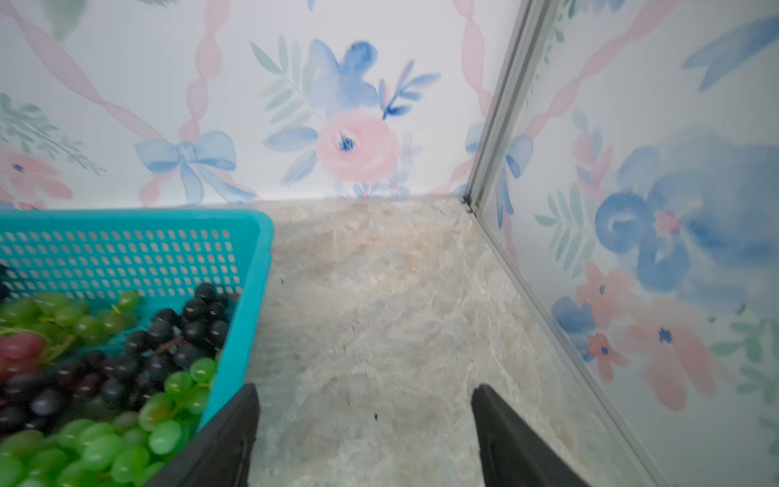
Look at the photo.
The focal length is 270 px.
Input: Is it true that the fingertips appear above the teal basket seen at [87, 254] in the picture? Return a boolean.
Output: False
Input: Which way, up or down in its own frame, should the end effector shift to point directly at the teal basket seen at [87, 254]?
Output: down
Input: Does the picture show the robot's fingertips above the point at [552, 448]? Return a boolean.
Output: True
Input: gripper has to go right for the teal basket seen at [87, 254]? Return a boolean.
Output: False
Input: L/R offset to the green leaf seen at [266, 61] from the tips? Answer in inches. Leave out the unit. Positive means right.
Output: -5.6
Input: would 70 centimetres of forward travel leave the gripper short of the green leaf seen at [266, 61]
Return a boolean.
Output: False
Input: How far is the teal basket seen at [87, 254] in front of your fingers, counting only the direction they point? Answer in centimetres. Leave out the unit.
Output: 18.6
